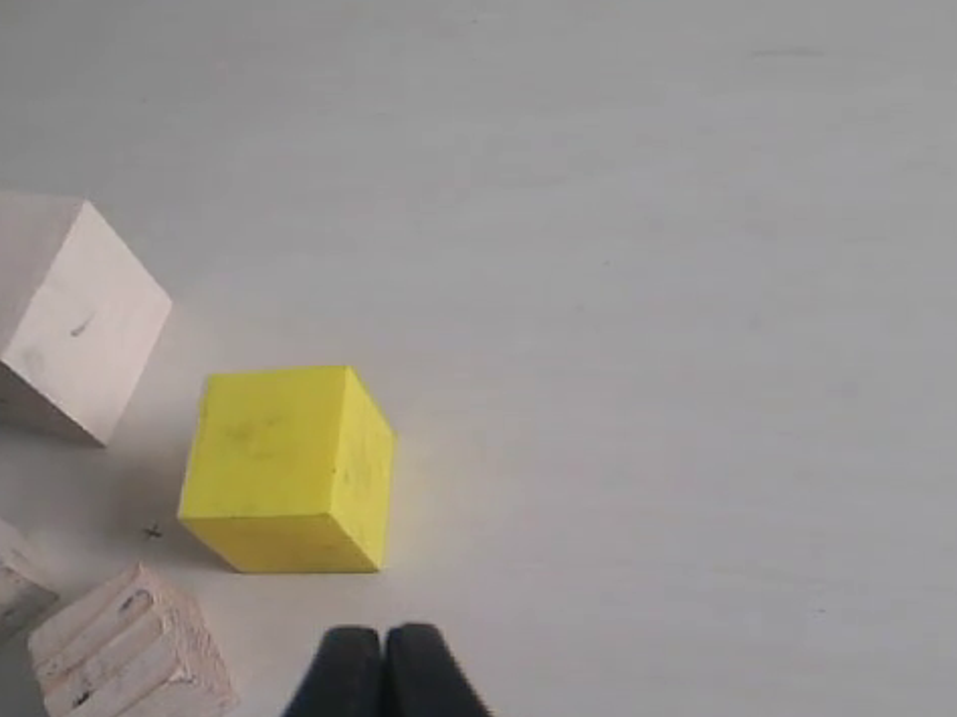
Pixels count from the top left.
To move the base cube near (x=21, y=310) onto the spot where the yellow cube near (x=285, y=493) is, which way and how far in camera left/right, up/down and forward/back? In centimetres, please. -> Right 10.5 centimeters, then down 6.8 centimeters, then back 4.1 centimeters.
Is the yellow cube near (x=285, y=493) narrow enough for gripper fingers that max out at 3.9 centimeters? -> No.
